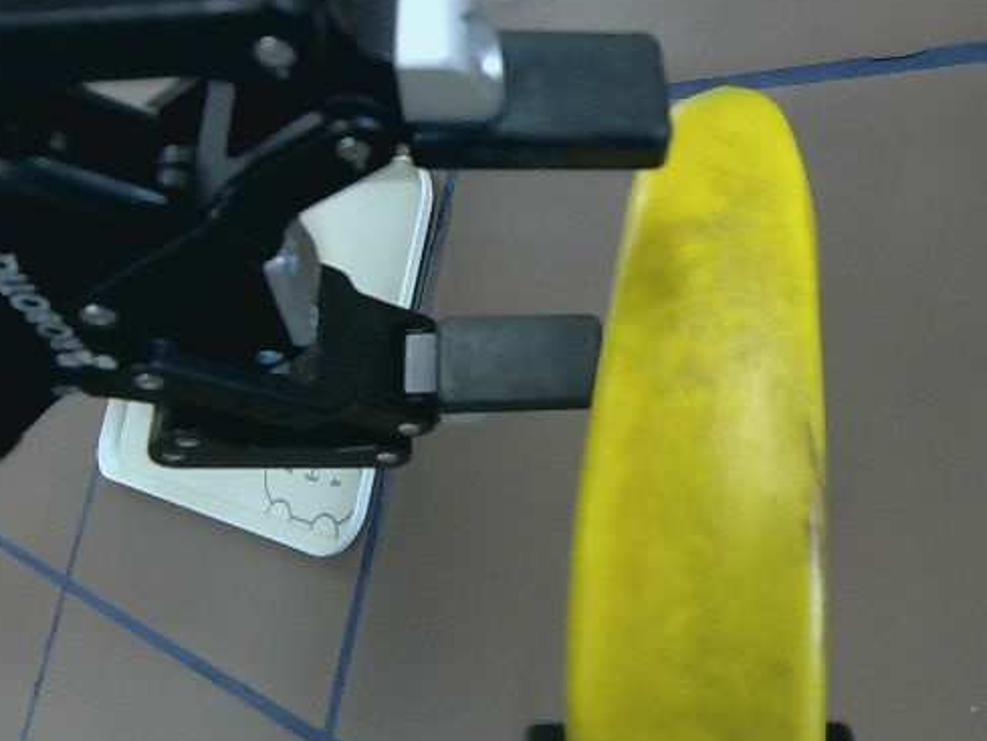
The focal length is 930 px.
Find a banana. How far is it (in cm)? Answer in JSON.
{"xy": [695, 608], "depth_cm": 11.7}
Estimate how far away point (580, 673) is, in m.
0.120
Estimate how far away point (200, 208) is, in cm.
14.8
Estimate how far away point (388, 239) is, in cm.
64.1
